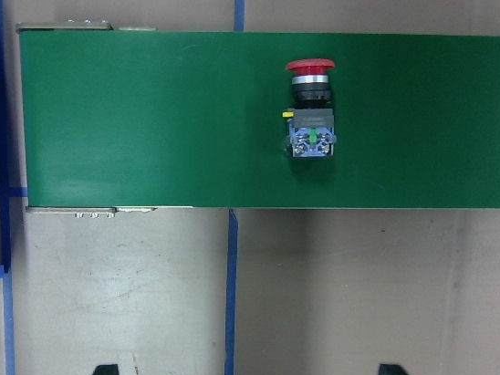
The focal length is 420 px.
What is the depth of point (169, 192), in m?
0.373
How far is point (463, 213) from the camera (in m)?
0.452
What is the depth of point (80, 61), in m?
0.359
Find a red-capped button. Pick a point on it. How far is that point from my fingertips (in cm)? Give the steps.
Where the fingertips would meet: at (252, 372), depth ≈ 16.0 cm
Red-capped button: at (317, 66), depth ≈ 35.1 cm
Forward = object depth - fingertip depth = 35.1 - 16.0 = 19.1 cm
Right of the fingertips ≈ 6.9 cm
Down from the fingertips ≈ -18.6 cm
Total distance = sqrt(forward^2 + right^2 + down^2) = sqrt(19.1^2 + 6.9^2 + (-18.6)^2) = 27.5 cm
